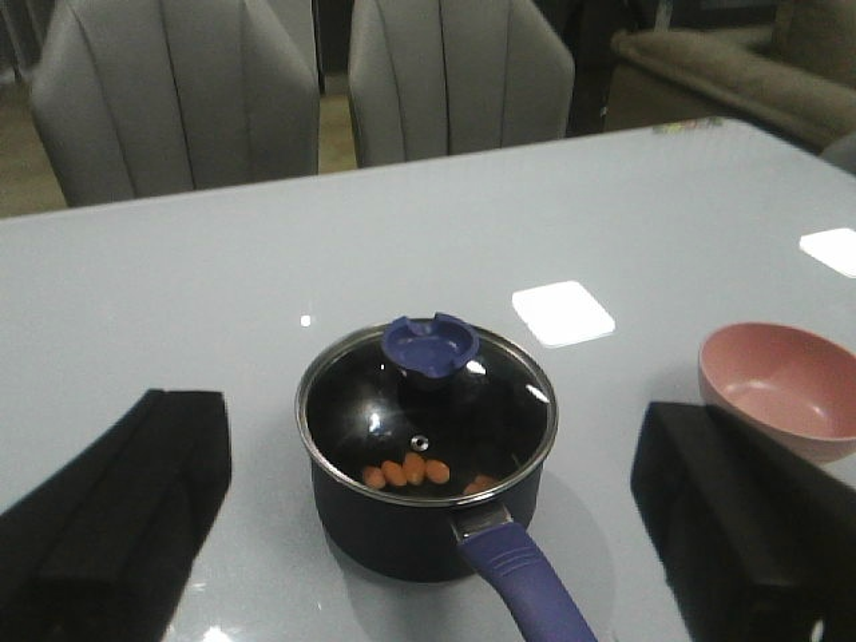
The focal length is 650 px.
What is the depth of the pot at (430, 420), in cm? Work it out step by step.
True size ≈ 15.0 cm
Edges: (317, 509), (539, 472)
Apparent size = √((539 - 317)² + (509 - 472)²) = 225 px
Distance from the camera = focal length × true size / apparent size = 650 × 15.0 / 225 = 43.3 cm
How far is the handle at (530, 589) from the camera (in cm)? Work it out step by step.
True size ≈ 2.9 cm
Edges: (508, 606), (554, 571)
Apparent size = √((554 - 508)² + (606 - 571)²) = 58 px
Distance from the camera = focal length × true size / apparent size = 650 × 2.9 / 58 = 32.5 cm
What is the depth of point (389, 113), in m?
1.302
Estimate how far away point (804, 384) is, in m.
0.539
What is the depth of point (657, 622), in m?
0.404
